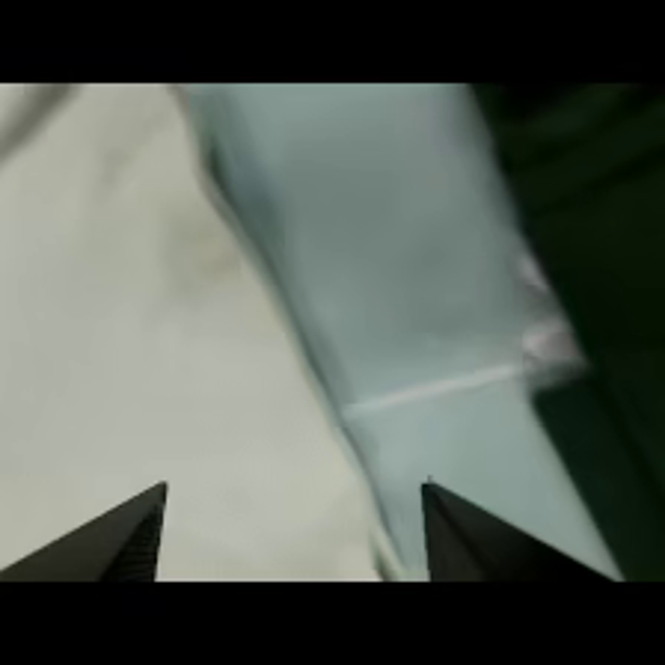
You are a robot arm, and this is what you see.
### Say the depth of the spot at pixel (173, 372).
0.264 metres

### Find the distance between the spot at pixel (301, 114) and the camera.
0.198 metres

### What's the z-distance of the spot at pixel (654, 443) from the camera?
0.193 metres

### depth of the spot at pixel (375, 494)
0.246 metres

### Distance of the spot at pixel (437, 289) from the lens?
0.202 metres

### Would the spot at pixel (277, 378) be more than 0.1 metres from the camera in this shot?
Yes

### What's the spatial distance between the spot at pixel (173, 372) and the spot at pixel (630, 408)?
0.159 metres

